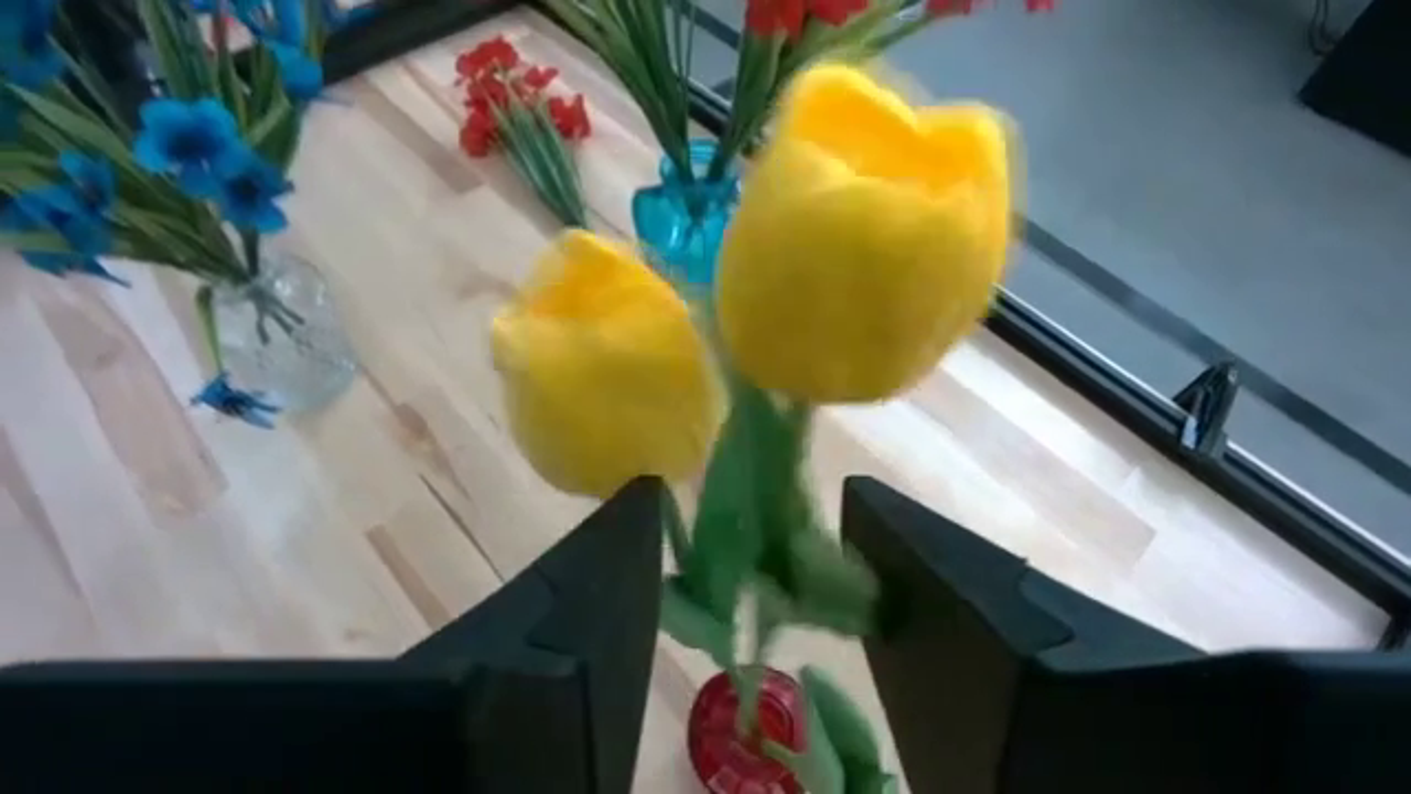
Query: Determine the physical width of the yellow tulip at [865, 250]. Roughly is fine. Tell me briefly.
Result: Maybe 0.03m.
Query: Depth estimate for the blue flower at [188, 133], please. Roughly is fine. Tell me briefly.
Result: The blue flower at [188, 133] sits about 0.26m away.
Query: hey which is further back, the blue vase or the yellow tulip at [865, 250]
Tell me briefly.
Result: The blue vase is further away.
